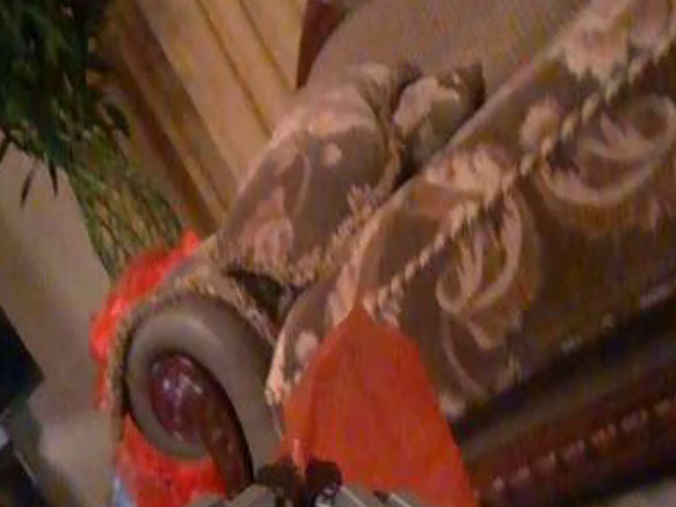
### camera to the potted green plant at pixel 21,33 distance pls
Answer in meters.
1.74 m

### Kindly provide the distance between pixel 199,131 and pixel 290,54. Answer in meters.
0.52 m

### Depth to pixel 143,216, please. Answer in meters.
1.95 m

